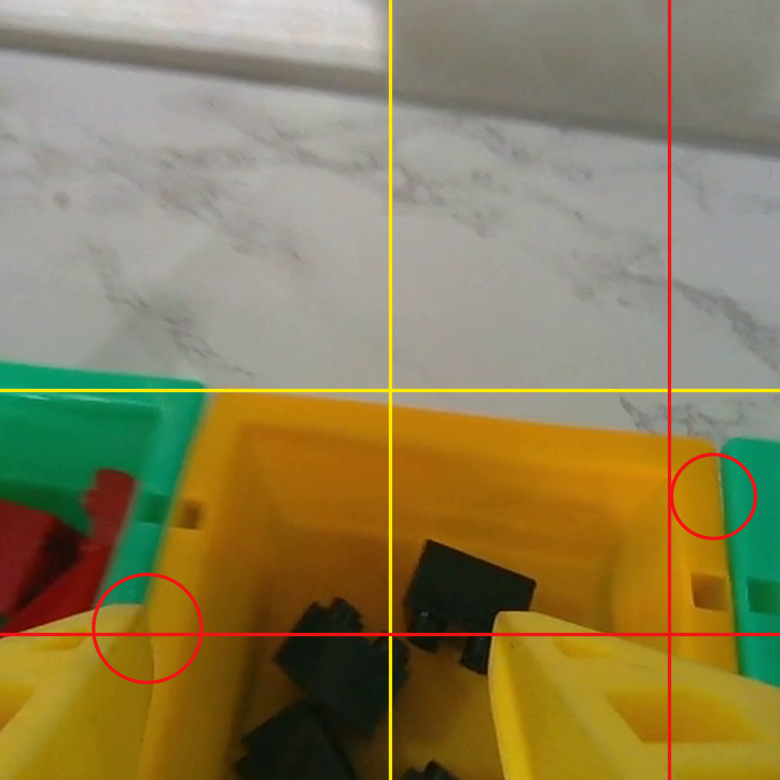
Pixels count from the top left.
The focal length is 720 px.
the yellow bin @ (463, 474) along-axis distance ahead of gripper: 3.2 inches
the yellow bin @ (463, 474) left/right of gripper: right
